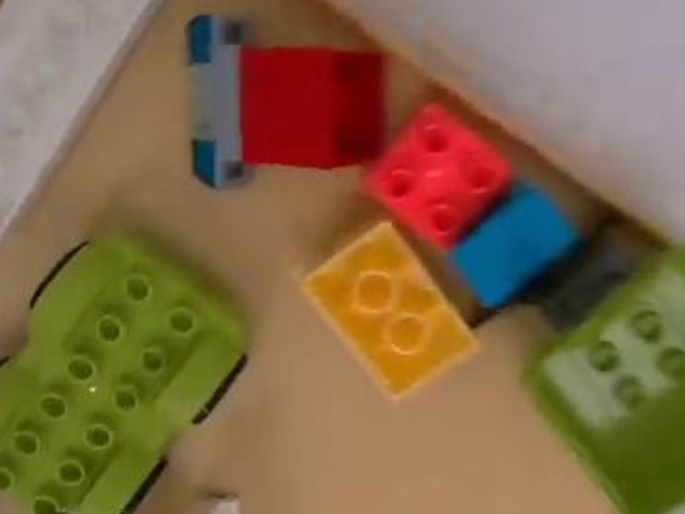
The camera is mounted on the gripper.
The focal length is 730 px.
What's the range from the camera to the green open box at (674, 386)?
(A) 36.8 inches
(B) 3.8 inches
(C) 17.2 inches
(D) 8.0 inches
D

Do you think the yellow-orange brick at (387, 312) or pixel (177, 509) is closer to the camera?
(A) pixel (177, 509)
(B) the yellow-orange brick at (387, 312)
B

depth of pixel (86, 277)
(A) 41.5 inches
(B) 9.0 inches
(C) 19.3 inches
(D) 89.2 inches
B

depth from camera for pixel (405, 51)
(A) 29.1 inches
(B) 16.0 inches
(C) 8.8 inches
C

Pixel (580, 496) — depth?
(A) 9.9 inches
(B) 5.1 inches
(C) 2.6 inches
A

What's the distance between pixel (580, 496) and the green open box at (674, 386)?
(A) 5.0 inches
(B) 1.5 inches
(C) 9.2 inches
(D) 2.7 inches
D

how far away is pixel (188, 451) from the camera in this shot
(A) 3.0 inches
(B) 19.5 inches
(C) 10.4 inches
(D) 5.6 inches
C

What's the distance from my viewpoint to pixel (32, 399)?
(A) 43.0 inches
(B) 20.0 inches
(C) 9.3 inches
C

